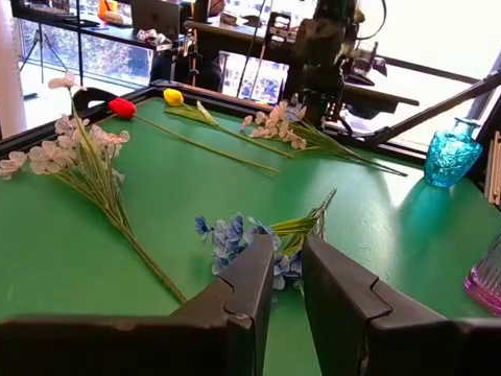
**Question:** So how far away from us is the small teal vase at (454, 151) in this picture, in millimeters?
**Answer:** 631

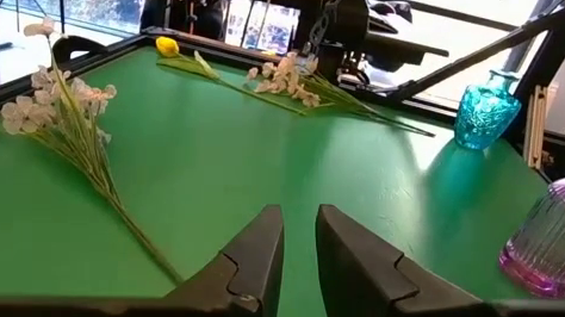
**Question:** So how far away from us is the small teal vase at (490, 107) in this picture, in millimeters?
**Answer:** 630

